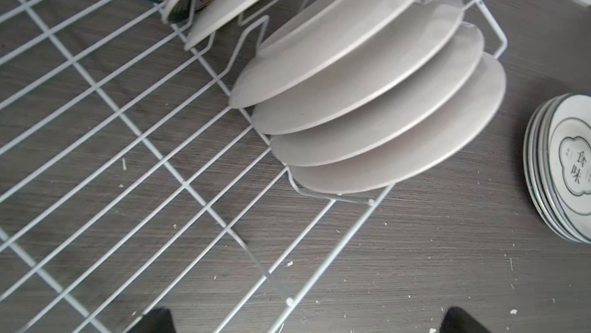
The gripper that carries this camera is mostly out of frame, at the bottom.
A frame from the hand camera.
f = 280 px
- The pale plate @ (386, 59) — how much sideways and how much up or down to line up? Roughly is fine.
- right: 5 cm, then up: 7 cm
- The white plate @ (447, 131) — how much sideways and how much up or down to line up? Roughly is fine.
- right: 9 cm, then up: 3 cm
- How far must the end effector move forward until its tips are level with the white plate @ (447, 131)? Roughly is fine.
- roughly 9 cm
